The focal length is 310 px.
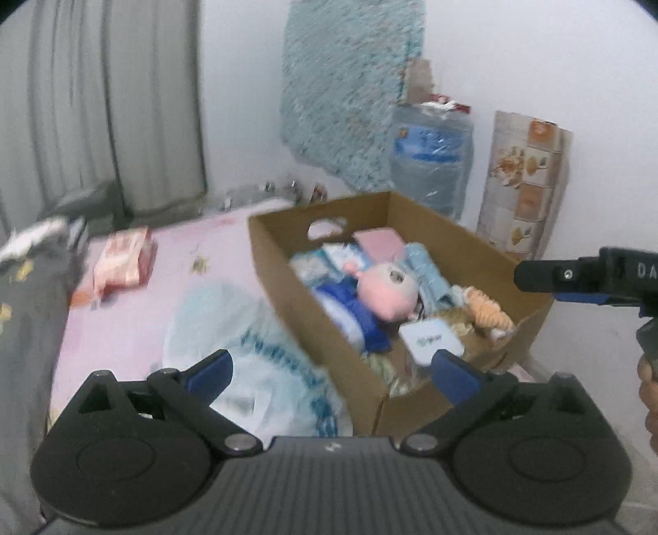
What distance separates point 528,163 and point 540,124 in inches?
4.27

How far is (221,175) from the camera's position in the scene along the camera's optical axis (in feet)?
6.95

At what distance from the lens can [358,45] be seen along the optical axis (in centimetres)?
115.8

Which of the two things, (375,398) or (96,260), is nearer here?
(375,398)

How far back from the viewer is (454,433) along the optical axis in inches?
2.41

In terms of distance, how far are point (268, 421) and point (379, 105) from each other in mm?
1351

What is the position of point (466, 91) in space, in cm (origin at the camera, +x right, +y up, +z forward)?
(45.1, 62.1, 80.9)

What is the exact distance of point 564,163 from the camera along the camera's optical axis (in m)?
0.60

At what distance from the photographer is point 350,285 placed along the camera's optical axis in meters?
0.43

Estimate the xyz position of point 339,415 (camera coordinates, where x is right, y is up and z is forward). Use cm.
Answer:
(0.8, -11.8, 25.0)

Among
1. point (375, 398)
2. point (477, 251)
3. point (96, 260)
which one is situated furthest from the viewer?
point (96, 260)

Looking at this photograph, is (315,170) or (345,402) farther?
(315,170)

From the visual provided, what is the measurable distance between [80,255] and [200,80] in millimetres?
1896

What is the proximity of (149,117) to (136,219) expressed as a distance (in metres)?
0.80

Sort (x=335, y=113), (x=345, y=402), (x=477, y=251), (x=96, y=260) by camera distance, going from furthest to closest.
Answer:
(x=335, y=113) → (x=96, y=260) → (x=477, y=251) → (x=345, y=402)

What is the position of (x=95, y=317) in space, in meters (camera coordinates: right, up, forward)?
(-0.411, -0.065, 0.421)

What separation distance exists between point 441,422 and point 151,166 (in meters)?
2.54

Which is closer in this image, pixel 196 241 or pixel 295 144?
pixel 196 241

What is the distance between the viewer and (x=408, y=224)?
22.22 inches

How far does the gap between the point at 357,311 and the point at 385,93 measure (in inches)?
45.40

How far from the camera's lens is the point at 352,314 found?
1.261 feet

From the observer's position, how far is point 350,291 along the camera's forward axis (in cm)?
41.9

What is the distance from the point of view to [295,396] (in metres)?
0.24
